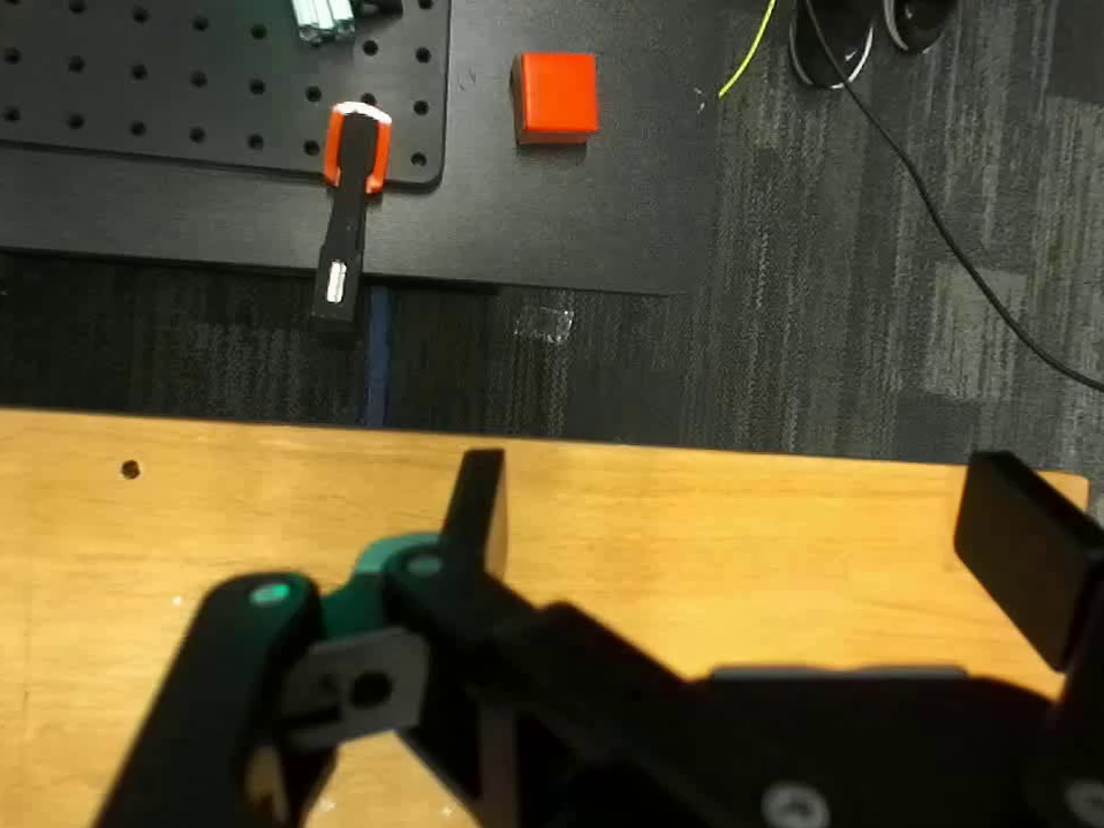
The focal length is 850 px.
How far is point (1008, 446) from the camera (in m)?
1.465
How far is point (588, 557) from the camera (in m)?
0.467
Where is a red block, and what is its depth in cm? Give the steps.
Pixel: (556, 97)
Opposite edges: (513, 99), (597, 97)
Size in the image = √((597 - 513)² + (99 - 97)²) = 84 px
Real size ≈ 4.3 cm
Distance from the camera = focal length × real size / size in the image = 850 × 4.3 / 84 = 43.5 cm
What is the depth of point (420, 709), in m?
0.116
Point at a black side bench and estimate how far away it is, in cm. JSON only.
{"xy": [194, 209], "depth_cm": 41.0}
